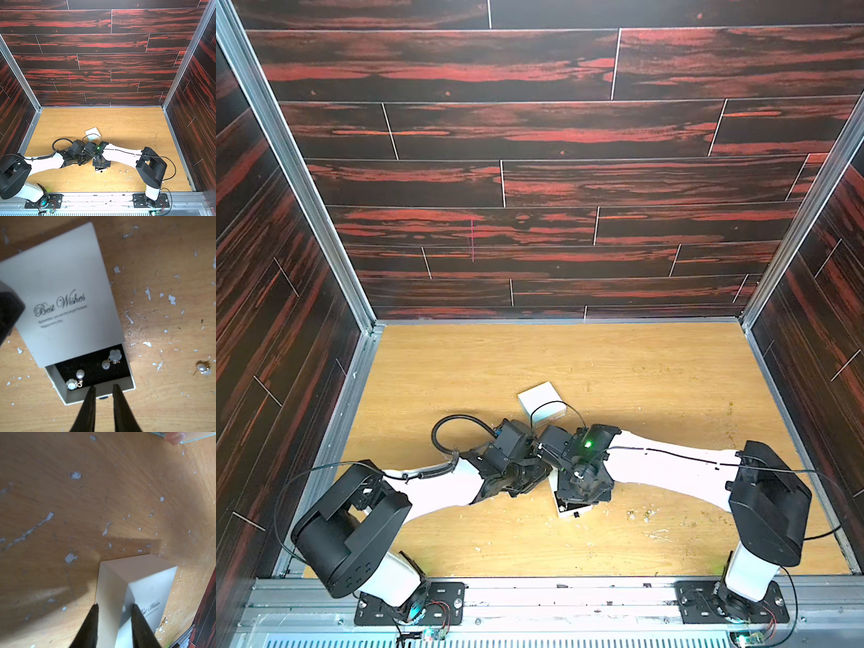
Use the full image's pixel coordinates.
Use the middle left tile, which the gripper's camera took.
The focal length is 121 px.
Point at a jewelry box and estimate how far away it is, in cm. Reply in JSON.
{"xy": [57, 281], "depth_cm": 8.1}
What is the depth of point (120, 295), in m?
0.119
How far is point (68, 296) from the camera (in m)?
0.084
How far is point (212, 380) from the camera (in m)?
0.149
